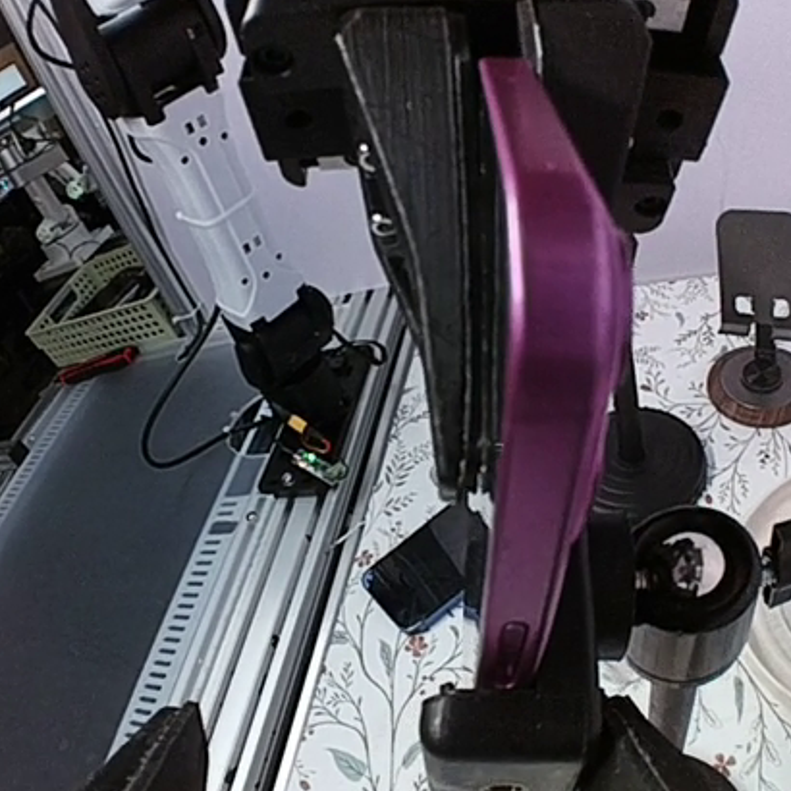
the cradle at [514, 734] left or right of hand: right
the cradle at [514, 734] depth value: 8 cm
